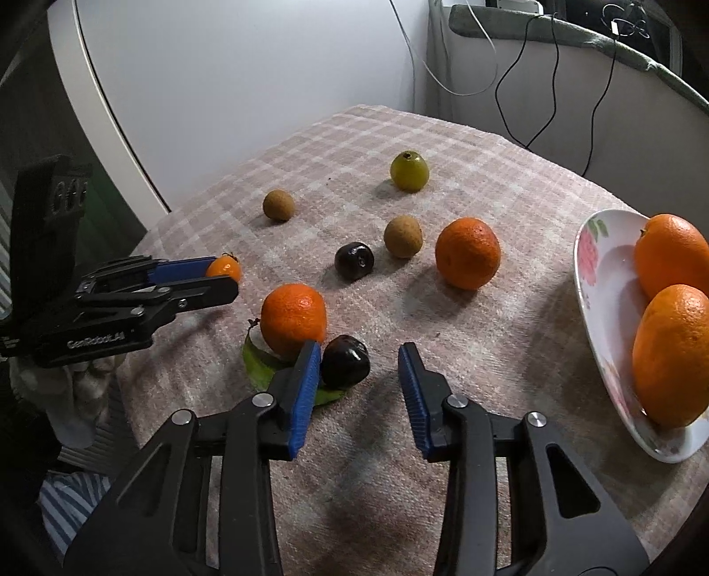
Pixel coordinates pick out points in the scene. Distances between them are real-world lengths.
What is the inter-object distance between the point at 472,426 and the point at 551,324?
0.10 meters

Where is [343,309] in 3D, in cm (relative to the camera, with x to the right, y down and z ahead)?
(-0.7, 1.7, 15.7)

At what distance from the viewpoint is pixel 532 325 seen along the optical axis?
0.13 metres

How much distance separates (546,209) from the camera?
0.18m

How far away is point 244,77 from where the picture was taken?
10.66 inches

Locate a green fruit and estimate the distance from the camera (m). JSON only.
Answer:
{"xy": [409, 170], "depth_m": 0.208}

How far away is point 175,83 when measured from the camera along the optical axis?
8.41 inches

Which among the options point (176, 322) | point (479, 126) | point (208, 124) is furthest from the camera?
point (479, 126)

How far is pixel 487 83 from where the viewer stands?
407 millimetres

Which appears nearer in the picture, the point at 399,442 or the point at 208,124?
the point at 399,442

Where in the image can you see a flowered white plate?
[594,275]

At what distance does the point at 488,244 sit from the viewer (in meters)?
0.13

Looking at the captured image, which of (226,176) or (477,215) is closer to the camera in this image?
(477,215)

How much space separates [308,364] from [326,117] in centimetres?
39.8

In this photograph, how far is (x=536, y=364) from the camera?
4.59 inches

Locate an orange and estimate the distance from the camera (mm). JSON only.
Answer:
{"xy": [292, 321], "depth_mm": 122}

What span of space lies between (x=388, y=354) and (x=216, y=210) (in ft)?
0.76

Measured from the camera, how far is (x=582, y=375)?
104 millimetres

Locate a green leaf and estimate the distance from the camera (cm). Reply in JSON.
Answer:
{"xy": [261, 368], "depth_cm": 12.7}

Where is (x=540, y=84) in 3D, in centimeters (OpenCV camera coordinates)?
(34.0, -36.2, 31.8)

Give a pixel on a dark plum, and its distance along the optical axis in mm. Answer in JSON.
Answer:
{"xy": [345, 361], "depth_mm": 116}

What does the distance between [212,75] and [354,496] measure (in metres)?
0.43
